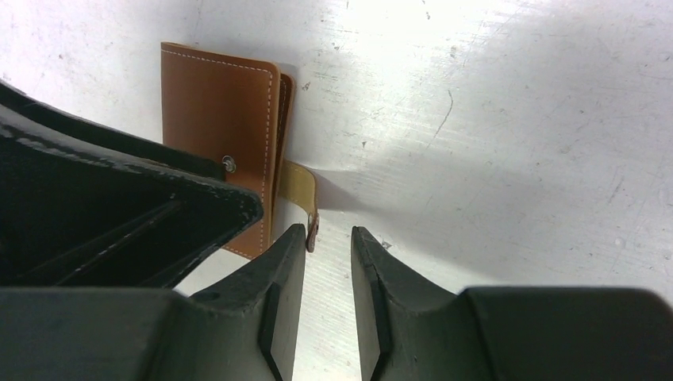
Measured left/right from the fingertips, the card holder @ 228,94 sits 4.7 centimeters left.
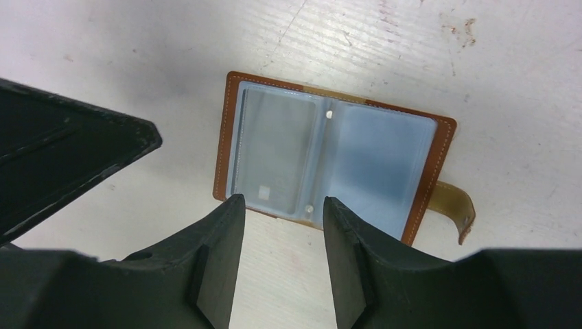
Measured left/right from the fingertips, the card holder @ 316,144 sits 2.2 centimeters right.
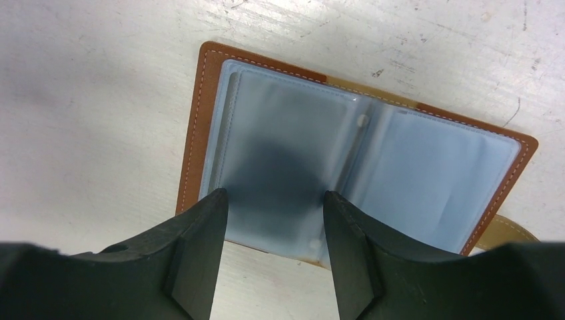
Measured left/right from the fingertips, the card holder @ 299,136 sits 1.2 centimeters right.
